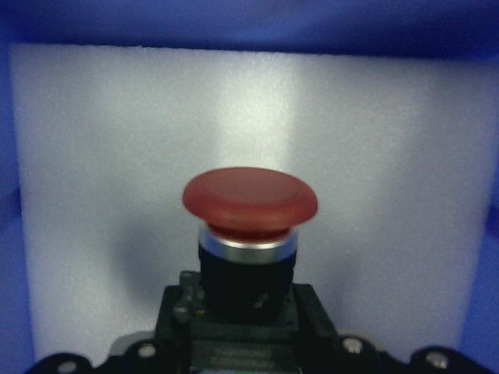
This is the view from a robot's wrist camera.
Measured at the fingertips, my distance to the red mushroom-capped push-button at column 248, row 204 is 2.3 in.
